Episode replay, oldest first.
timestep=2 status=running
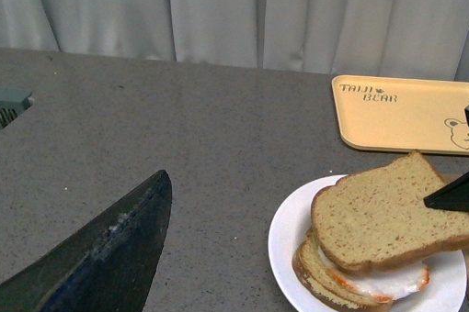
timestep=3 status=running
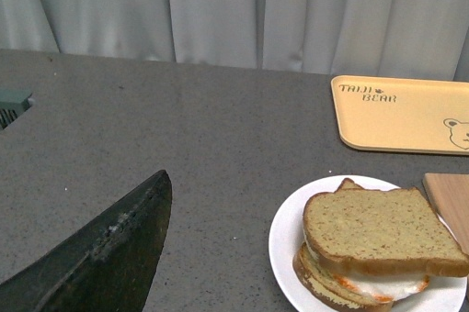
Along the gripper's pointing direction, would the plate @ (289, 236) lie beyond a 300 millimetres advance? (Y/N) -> N
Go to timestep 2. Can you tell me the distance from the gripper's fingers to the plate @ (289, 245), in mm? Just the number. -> 294
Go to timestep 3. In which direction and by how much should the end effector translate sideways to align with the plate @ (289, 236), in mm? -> left by 8
